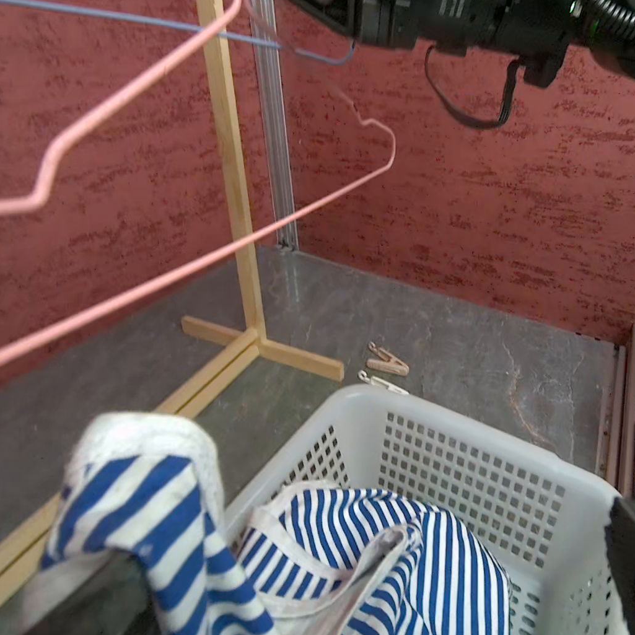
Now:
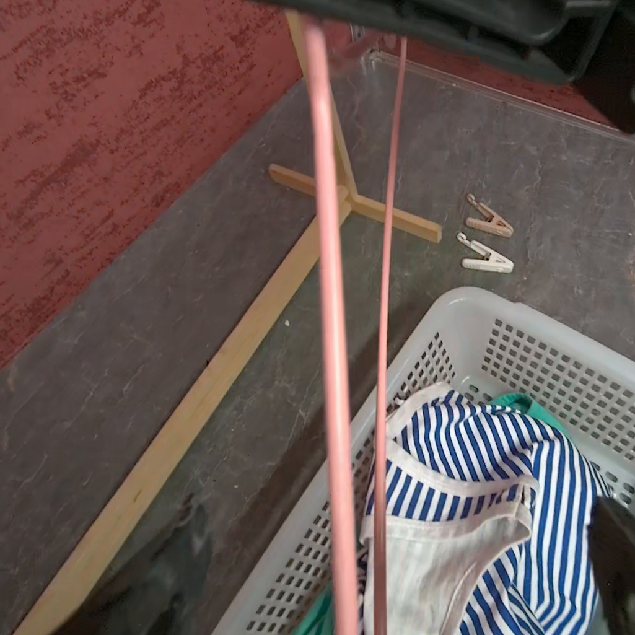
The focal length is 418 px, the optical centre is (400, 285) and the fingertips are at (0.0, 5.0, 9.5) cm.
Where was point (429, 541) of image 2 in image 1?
[305, 617]
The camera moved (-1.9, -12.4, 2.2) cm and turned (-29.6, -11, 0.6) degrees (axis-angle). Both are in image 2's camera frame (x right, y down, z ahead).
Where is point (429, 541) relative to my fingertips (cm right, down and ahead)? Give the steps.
Same point in image 1: (305, 617)
Lens distortion: small
Without the rotation = (305, 617) rotated by (29.6, 11, -0.6) degrees = (401, 347)
Disparity in y = 347 - 541 = -194 px
Pixels from centre = 347 - 285 = 62 px
Depth = (focal length × move down - pixels from centre × move ahead) / disparity = (418 × (-12.4) - 62 × 2.2) / (-194) = (-5183.2 - 136.4) / (-194) = -5319.6 / (-194) = 27.4 cm
Right of the camera ≈ 1.9 cm
Down from the camera ≈ 15.7 cm
Offset = (right, down, depth) - fingertips = (1.9, 15.7, 27.4) - (0.0, 5.0, 9.5) = (1.9, 10.7, 17.9) cm
Would the fingertips close on that exact spot? no
